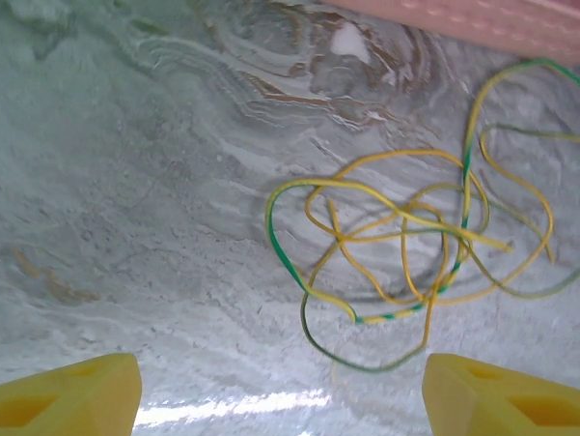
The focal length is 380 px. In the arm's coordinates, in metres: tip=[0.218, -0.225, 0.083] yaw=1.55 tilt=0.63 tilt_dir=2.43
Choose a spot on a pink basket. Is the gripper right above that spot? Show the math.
Pink basket: at (527, 28)
Spot straight below the gripper: (208, 321)
Offset right in the image ~ 0.153 m
Offset up in the image ~ 0.141 m
Image right, in the arm's axes = (cos(yaw), sin(yaw)) = (cos(1.55), sin(1.55)) = (0.021, 1.000)
Image up, in the arm's axes = (-sin(yaw), cos(yaw)) = (-1.000, 0.021)
Move = offset right * image right + offset up * image up = 0.153 * (0.021, 1.000) + 0.141 * (-1.000, 0.021) = (-0.138, 0.156) m
New position = tip + move = (0.218, -0.225) + (-0.138, 0.156) = (0.080, -0.069) m
Length of the move = sqrt((-0.138)**2 + 0.156**2) = 0.208 m
Lined up (within 0.02 m)? 0.208 >= 0.02, so no
